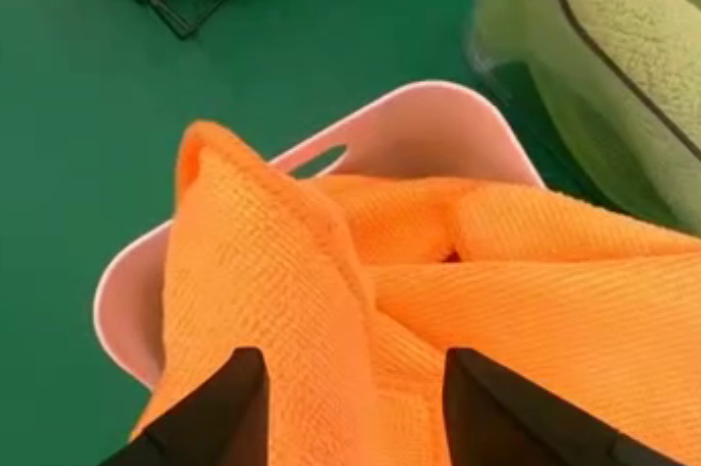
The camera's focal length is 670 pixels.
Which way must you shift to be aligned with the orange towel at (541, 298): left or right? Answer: right
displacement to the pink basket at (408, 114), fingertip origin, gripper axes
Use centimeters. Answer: right: 2.5 cm, up: 3.0 cm, forward: 11.9 cm
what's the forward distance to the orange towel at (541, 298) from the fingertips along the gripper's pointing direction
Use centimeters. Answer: approximately 6.5 cm
